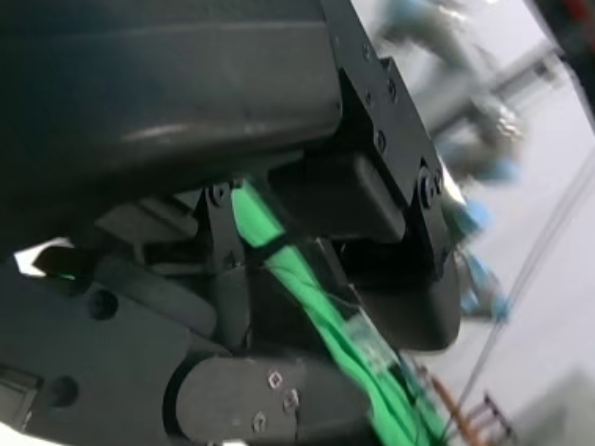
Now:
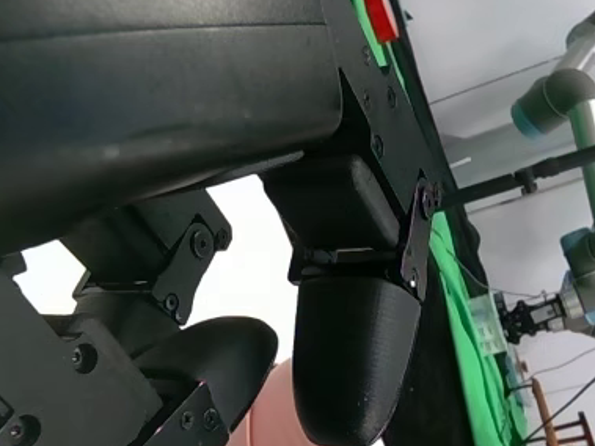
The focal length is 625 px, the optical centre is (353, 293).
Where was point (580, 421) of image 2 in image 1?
[486, 402]
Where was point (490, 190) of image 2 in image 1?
hidden
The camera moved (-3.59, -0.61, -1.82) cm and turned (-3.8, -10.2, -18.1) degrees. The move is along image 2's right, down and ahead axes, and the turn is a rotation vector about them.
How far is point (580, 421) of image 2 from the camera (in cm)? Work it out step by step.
In image 1: (486, 402)
Lens distortion: small
Without the rotation = (486, 402) rotated by (3.8, 10.2, 18.1) degrees = (567, 420)
Parallax in x = 567 − 580 = -13 px
Pixels from centre = 567 − 353 = 214 px
Depth = (focal length × move right − pixels from centre × move ahead) ÷ parallax = (625 × (-3.59) − 214 × (-1.82)) ÷ (-13) = (-2243.75 − (-389.48)) ÷ (-13) = -1854.27 ÷ (-13) = 142.6 cm
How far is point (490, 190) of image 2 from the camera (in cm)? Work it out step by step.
In image 1: hidden, so can't triangulate
Depth by eye ≈ 91.2 cm
